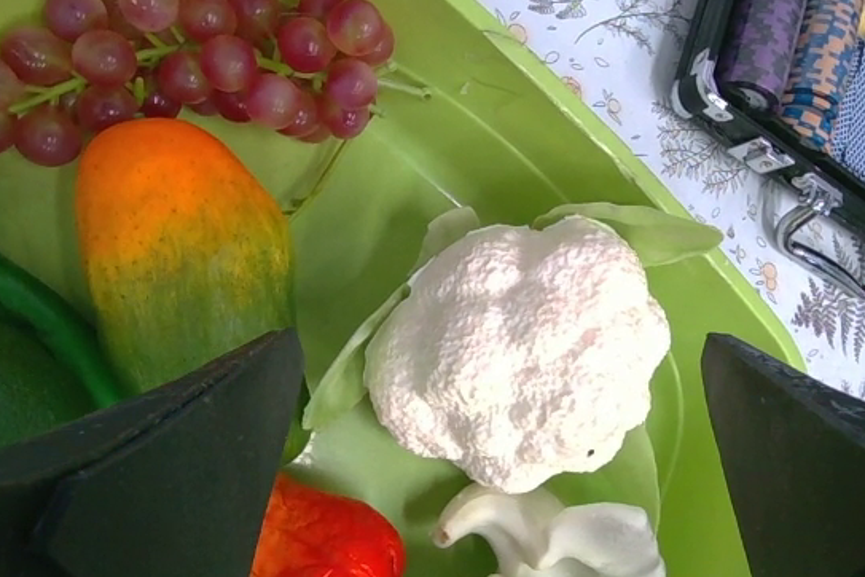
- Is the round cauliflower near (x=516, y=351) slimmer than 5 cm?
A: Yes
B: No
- B
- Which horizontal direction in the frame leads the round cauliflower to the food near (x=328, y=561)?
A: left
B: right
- A
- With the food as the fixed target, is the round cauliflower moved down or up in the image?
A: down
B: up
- A
